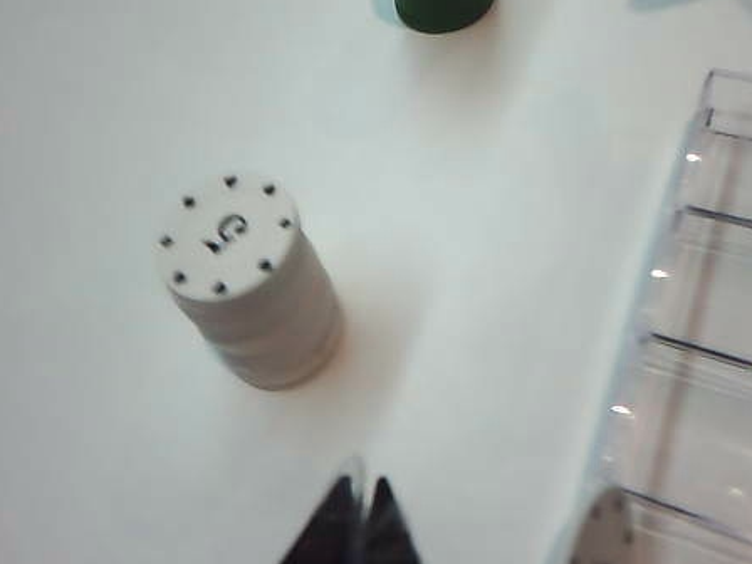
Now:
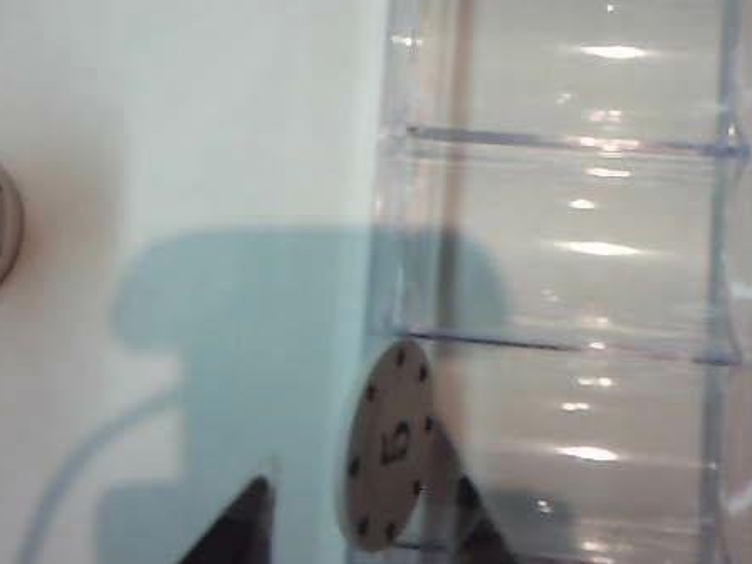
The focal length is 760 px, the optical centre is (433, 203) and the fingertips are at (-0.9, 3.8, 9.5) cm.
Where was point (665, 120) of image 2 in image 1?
out of view
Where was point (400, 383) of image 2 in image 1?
[608, 533]
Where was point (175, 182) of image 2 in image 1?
[459, 333]
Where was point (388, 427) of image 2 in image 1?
[598, 559]
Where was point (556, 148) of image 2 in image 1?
out of view
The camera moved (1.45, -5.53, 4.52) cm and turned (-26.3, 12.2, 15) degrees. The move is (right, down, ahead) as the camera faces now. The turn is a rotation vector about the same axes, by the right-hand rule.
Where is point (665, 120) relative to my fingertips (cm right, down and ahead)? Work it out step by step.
Match in image 1: out of view, so can't triangulate
Depth by eye ≈ 16.4 cm
Right of the camera = (x - centre x) × depth / focal length = (665 - 433) × 16.4 / 760 = 5.0 cm
Down from the camera = (y - centre y) × depth / focal length = (120 - 203) × 16.4 / 760 = -1.8 cm
Offset = (right, down, depth) - fingertips = (5.0, -1.8, 16.4) - (-0.9, 3.8, 9.5) = (5.9, -5.6, 6.9) cm
Is that point where the fingertips would close? no
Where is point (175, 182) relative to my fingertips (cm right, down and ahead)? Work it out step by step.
Match in image 1: (459, 333)
Lens distortion: small
Without the rotation = (459, 333) rotated by (26.3, -12.2, -15) degrees = (280, -11)
Disparity in y = -11 - 182 = -193 px
Pixels from centre = -11 - 203 = -214 px
Depth = (focal length × move down - pixels from centre × move ahead) / disparity = (760 × (-5.53) - (-214) × 4.52) / (-193) = (-4202.8 - (-967.28)) / (-193) = -3235.52 / (-193) = 16.8 cm
Right of the camera = (x - centre x) × depth / focal length = (175 - 433) × 16.8 / 760 = -5.7 cm
Down from the camera = (y - centre y) × depth / focal length = (182 - 203) × 16.8 / 760 = -0.5 cm
Offset = (right, down, depth) - fingertips = (-5.7, -0.5, 16.8) - (-0.9, 3.8, 9.5) = (-4.8, -4.3, 7.3) cm
Is that point where the fingertips would close? no
